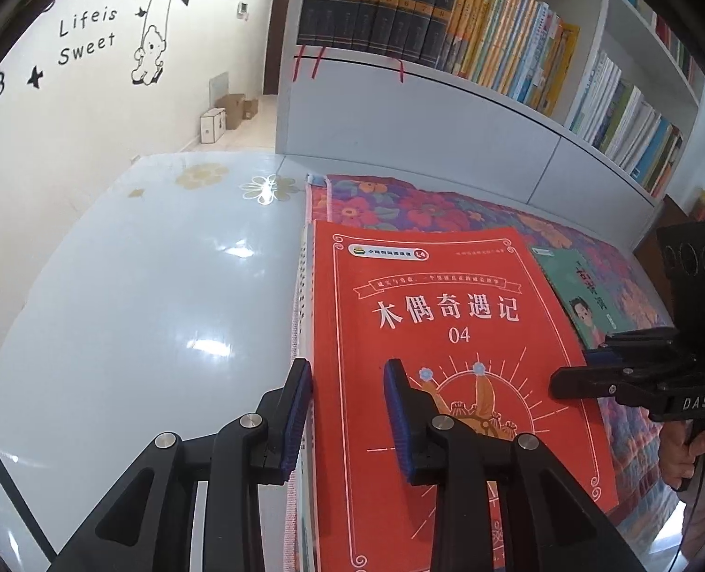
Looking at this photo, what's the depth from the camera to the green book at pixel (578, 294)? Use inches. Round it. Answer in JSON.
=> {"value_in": 12}
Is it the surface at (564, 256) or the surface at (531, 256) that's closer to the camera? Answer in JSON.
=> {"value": "surface at (531, 256)"}
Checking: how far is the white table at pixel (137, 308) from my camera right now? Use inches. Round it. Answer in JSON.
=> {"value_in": 8}
